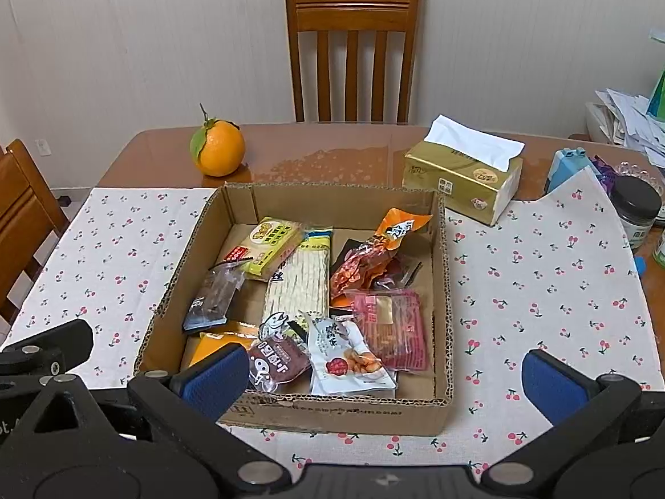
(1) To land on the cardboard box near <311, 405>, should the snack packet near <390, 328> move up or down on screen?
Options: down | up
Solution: down
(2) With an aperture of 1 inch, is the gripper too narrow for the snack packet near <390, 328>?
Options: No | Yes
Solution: Yes
